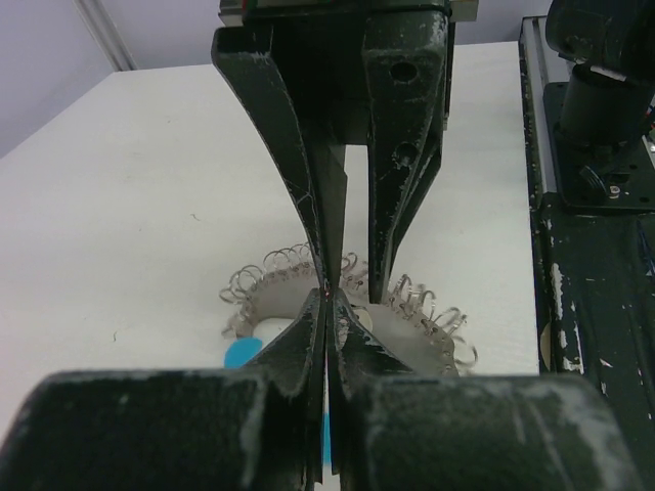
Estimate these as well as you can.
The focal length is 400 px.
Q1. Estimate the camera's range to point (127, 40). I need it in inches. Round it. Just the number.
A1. 30

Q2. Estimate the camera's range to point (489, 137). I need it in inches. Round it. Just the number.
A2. 16

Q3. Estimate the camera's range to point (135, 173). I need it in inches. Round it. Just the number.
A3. 19

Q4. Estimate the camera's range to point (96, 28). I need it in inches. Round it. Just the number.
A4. 29

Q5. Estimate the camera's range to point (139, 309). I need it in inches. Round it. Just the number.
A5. 13

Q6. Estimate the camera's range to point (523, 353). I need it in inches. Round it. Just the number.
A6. 10

